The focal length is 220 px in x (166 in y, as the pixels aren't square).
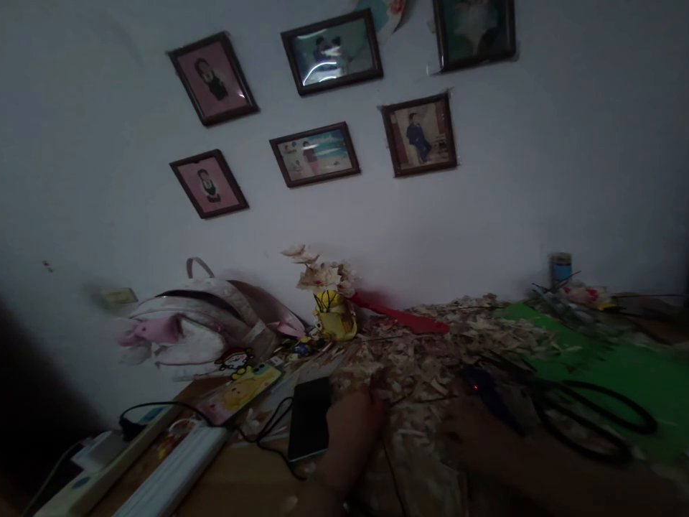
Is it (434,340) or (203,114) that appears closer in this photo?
(434,340)

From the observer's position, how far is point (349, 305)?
2.159 ft

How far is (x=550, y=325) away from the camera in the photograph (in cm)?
48.0

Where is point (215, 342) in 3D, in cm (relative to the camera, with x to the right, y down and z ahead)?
(-26.1, 22.7, 48.7)

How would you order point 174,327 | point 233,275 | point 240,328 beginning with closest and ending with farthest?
point 174,327 → point 240,328 → point 233,275

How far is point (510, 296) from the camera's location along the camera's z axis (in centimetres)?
64.3

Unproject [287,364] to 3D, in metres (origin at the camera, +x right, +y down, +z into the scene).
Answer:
(-0.138, 0.345, 0.568)

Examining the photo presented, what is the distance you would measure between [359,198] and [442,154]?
0.911ft

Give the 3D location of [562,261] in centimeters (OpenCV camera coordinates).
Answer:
(56.4, 1.1, 53.6)

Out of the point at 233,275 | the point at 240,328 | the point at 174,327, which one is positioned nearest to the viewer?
the point at 174,327

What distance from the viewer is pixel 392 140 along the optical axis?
1.736 ft

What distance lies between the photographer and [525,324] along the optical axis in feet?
1.615

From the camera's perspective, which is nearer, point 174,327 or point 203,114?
point 174,327

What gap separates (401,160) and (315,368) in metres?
0.699

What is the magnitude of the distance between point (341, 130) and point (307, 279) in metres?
0.483

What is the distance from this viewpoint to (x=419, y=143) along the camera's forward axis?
52.3cm

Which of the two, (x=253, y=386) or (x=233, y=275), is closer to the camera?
(x=253, y=386)

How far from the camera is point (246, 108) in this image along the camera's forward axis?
1.869ft

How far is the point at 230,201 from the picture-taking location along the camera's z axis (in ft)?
2.134

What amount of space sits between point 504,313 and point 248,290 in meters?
0.720

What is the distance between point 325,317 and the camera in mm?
605

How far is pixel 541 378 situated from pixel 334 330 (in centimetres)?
44.2

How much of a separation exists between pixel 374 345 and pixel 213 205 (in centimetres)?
67.2
